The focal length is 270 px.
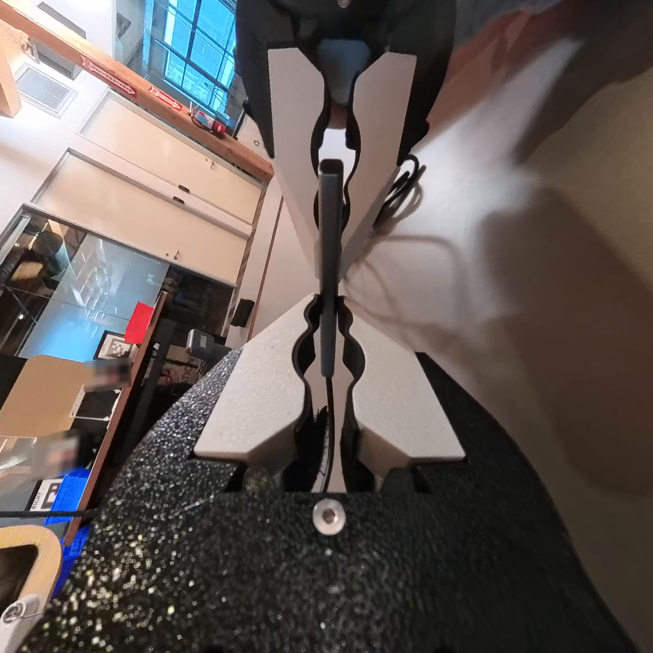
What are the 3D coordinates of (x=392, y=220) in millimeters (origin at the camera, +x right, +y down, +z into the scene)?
(62, -99, 256)

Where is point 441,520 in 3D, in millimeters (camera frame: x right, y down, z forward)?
(21, 35, 49)

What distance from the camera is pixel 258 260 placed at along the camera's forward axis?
0.63 meters

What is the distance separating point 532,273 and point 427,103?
9.6 cm

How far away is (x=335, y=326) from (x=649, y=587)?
0.453 feet

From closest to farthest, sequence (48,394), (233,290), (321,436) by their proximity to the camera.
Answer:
(321,436), (48,394), (233,290)

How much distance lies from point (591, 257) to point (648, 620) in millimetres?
128

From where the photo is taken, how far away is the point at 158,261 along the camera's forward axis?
3.74m

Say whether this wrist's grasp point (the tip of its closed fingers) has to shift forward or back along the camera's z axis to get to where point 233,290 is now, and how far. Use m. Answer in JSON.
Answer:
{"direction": "forward", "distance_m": 4.071}

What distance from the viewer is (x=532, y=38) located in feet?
0.62

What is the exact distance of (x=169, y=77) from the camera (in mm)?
4545

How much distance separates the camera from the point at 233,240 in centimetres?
445.3

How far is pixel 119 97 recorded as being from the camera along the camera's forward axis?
3.94 meters

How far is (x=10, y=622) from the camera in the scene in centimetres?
22.5

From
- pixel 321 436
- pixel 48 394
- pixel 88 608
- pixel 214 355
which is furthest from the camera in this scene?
pixel 48 394

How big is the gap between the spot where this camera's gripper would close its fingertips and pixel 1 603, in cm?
40.0

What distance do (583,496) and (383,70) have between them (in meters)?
0.19

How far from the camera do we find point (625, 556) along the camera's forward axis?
0.295 feet

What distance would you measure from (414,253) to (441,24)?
0.415 ft

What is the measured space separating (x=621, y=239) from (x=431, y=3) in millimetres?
125

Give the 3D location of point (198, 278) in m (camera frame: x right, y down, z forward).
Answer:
(-1.881, -0.704, 4.035)

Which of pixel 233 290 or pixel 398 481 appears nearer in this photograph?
pixel 398 481

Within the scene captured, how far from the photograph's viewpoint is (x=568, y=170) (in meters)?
0.14

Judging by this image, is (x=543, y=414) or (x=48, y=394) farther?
(x=48, y=394)

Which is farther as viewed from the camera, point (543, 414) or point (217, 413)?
point (543, 414)

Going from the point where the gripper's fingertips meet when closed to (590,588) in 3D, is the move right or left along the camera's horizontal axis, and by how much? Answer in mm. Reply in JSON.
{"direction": "right", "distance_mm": 43}

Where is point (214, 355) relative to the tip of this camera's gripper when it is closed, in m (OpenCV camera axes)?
(-0.203, 0.069, 0.345)
